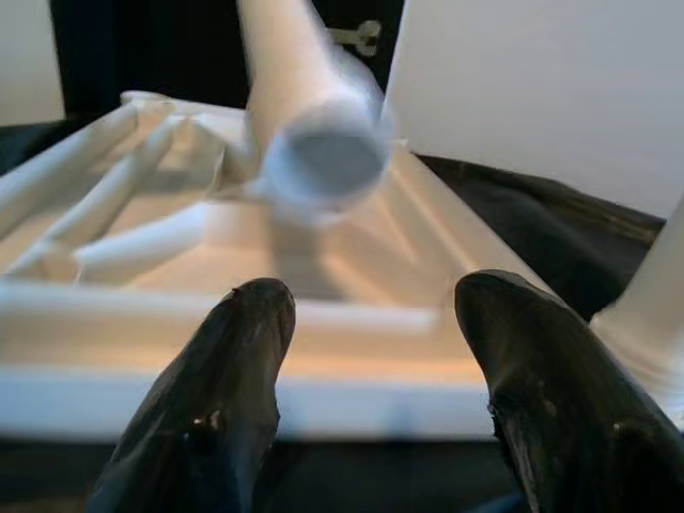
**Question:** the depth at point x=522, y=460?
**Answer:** 6.9 cm

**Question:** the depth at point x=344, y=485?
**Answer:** 13.4 cm

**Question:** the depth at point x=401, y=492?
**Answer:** 13.6 cm

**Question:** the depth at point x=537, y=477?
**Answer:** 6.6 cm

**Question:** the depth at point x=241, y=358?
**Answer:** 7.0 cm

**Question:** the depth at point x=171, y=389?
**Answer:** 6.3 cm

